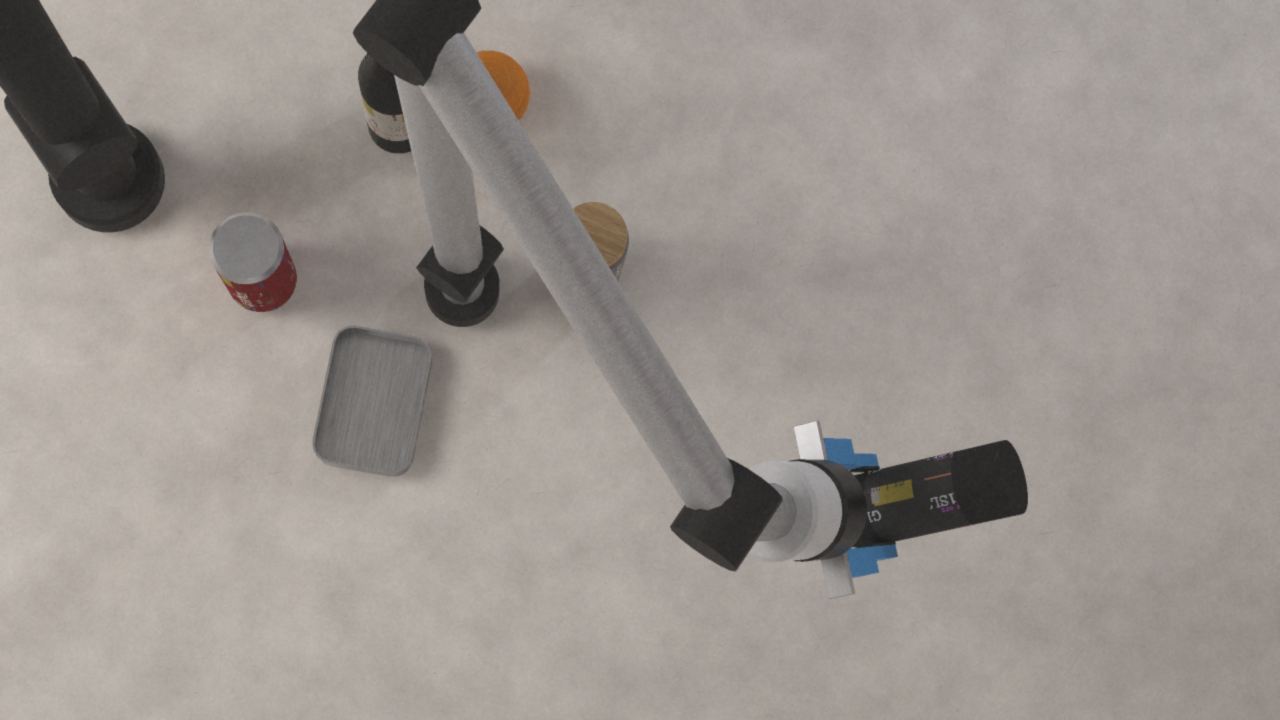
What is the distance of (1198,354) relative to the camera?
6.010 ft

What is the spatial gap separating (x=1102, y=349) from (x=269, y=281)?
0.804 m

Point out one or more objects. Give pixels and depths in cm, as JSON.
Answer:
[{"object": "bottle", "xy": [943, 493], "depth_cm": 146.0}]

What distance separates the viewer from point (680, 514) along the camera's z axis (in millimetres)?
1266

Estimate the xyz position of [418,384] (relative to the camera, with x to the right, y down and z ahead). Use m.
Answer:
(-0.210, 0.023, 1.762)

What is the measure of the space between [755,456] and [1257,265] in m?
0.544

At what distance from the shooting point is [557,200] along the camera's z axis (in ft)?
3.845

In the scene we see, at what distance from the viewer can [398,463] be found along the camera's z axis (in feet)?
5.729

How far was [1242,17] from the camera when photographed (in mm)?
1906

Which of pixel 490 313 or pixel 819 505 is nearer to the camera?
pixel 819 505

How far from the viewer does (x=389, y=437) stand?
5.743 feet

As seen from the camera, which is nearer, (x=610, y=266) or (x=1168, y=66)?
(x=610, y=266)

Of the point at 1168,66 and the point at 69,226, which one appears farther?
the point at 1168,66

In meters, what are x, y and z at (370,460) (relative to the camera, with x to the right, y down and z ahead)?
(-0.253, 0.094, 1.745)

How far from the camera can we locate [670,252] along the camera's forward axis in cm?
181.0

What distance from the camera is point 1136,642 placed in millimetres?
1771

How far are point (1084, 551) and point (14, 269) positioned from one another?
1.053 metres

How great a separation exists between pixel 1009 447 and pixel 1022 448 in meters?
0.336
